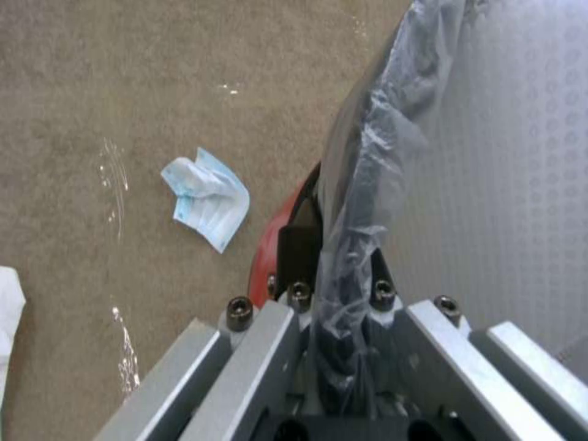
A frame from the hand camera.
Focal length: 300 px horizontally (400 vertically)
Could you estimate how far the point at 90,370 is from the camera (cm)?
34.8 cm.

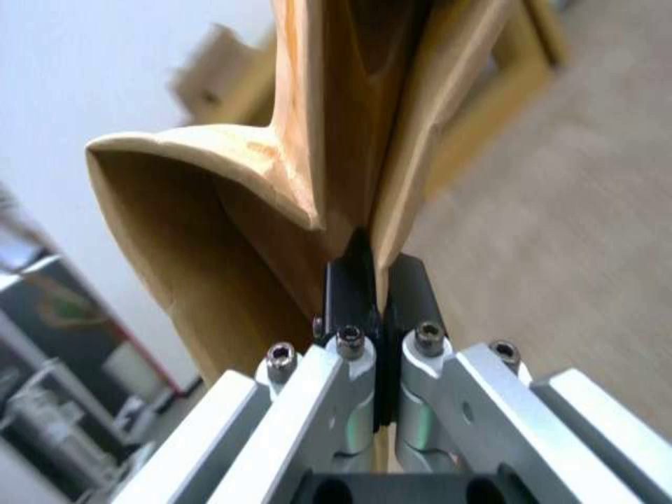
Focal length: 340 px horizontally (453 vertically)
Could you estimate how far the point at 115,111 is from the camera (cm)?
179.9 cm.

